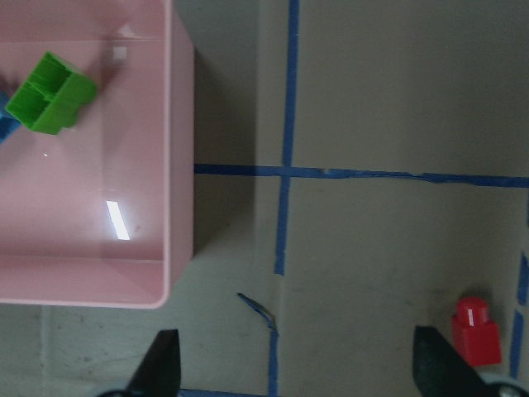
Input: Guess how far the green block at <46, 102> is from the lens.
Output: about 35.4 cm
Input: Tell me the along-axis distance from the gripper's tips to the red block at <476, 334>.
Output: about 18.2 cm
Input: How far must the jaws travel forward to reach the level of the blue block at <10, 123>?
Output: about 23.5 cm
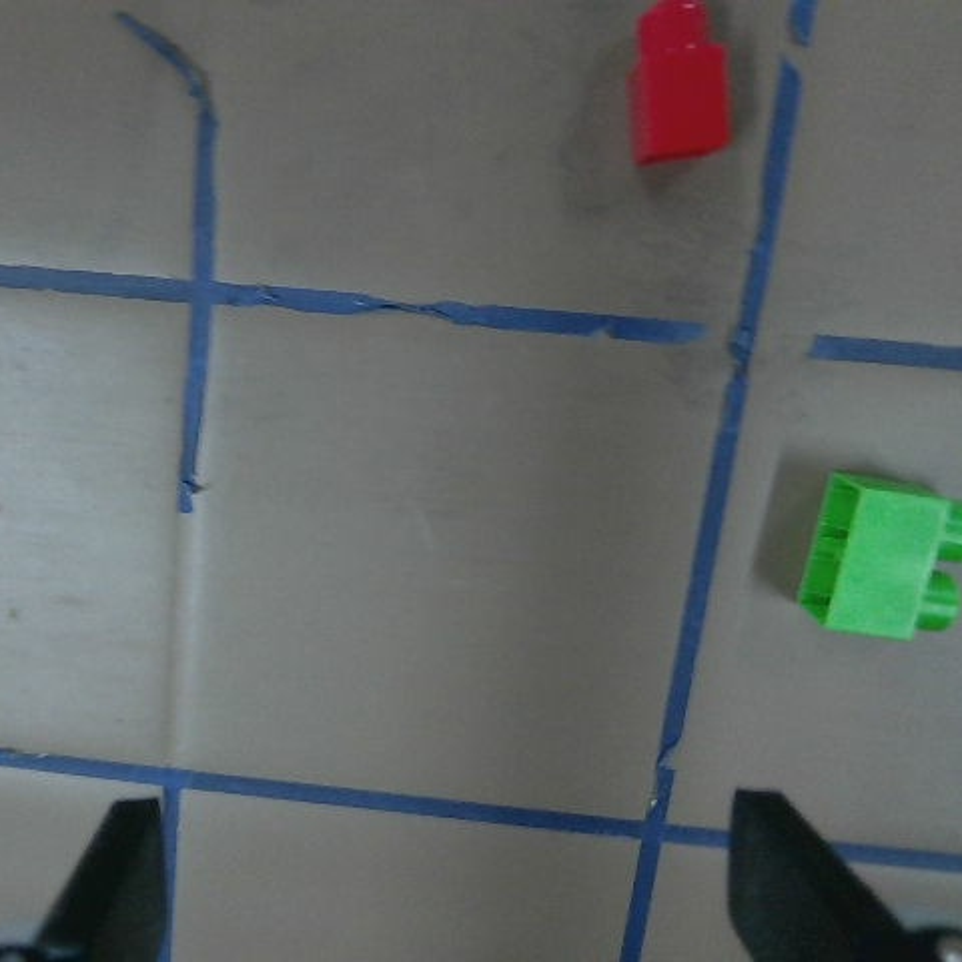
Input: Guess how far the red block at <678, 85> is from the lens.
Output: about 35.6 cm
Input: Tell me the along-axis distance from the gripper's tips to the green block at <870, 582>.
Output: about 23.1 cm
